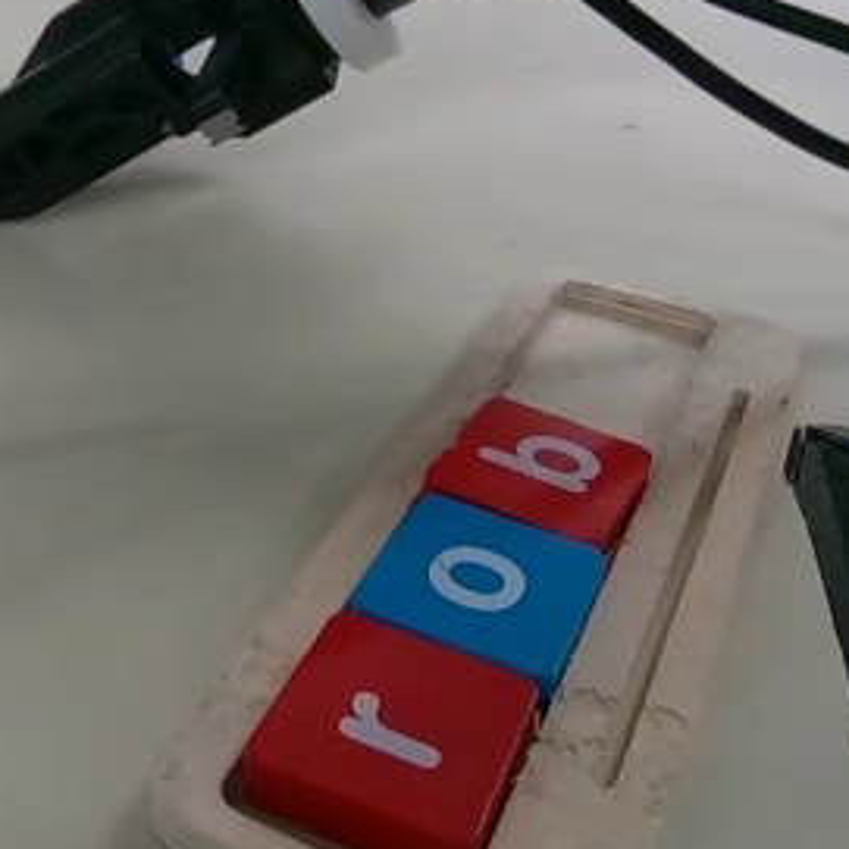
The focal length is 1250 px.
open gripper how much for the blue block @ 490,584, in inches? 1.3 inches
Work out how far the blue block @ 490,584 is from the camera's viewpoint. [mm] 191 millimetres
